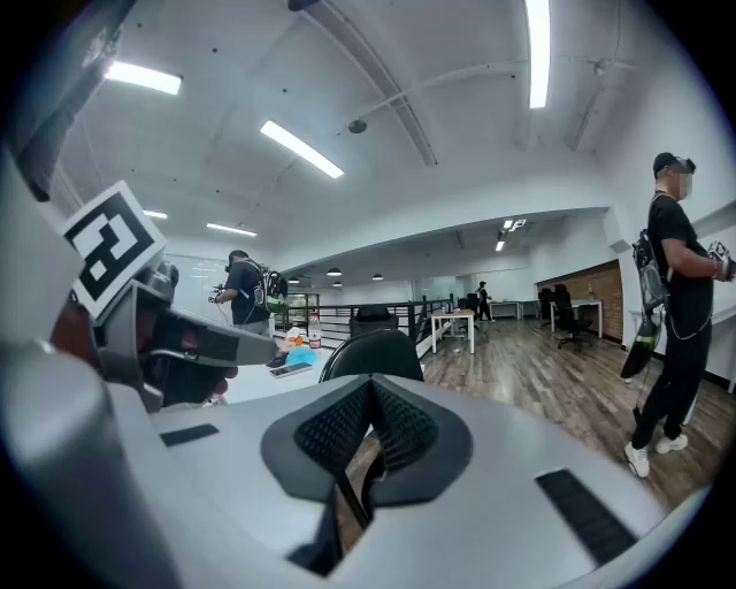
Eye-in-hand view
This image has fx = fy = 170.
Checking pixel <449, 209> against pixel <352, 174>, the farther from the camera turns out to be pixel <352, 174>.
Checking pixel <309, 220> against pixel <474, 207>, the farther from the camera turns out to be pixel <309, 220>.
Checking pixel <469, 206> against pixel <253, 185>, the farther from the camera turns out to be pixel <253, 185>.
